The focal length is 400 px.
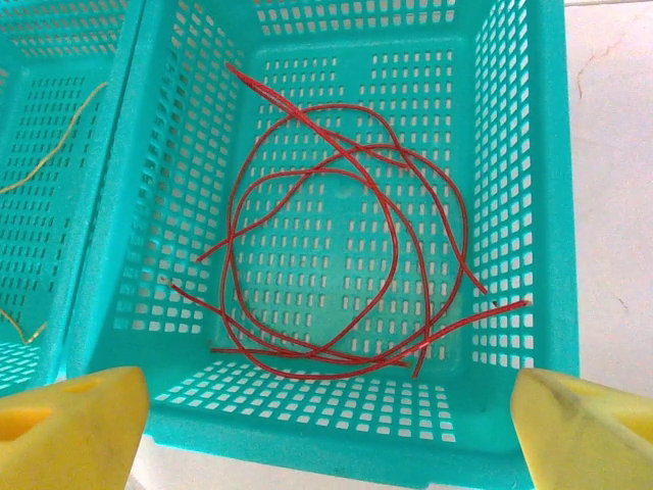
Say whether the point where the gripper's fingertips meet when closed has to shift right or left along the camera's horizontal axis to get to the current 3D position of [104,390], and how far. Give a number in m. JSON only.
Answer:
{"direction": "left", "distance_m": 0.045}

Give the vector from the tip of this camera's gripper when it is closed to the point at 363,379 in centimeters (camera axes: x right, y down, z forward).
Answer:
(2.6, 5.8, 18.0)

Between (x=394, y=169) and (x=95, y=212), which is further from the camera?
(x=394, y=169)

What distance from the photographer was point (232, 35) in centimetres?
34.5

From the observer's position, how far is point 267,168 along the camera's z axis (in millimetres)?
343

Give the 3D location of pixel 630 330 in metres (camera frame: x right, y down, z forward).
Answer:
(0.204, 0.057, 0.265)

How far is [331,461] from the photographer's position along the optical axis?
186 mm

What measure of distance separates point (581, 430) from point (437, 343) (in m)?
0.219

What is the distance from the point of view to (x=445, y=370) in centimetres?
27.7

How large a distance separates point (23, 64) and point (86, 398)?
49.4 cm

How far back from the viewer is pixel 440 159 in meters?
0.314

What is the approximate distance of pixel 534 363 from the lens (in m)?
0.189

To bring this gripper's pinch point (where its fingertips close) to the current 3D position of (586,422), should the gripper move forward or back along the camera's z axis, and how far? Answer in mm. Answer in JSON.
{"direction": "back", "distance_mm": 25}

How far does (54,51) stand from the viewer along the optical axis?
0.405 m

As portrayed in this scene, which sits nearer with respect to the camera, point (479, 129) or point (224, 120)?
point (479, 129)

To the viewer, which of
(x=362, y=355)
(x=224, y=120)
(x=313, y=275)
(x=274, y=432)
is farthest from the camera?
(x=224, y=120)

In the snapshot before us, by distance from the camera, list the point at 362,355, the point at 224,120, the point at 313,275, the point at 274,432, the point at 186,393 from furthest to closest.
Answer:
the point at 224,120 → the point at 313,275 → the point at 362,355 → the point at 186,393 → the point at 274,432

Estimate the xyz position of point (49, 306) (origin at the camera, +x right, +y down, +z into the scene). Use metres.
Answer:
(-0.246, 0.055, 0.355)

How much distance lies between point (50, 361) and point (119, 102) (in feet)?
0.543

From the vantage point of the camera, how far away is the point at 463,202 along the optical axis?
0.974ft

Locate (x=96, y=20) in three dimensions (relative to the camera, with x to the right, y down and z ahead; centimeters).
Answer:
(-20.9, -20.5, 36.4)

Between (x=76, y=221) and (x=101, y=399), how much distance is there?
20.7 centimetres

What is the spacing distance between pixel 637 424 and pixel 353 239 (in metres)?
0.248

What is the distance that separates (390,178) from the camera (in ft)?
1.044

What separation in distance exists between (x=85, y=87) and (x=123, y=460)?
1.419ft

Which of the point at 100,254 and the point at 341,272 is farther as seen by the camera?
the point at 341,272

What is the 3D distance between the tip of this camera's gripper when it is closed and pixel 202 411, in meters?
0.145
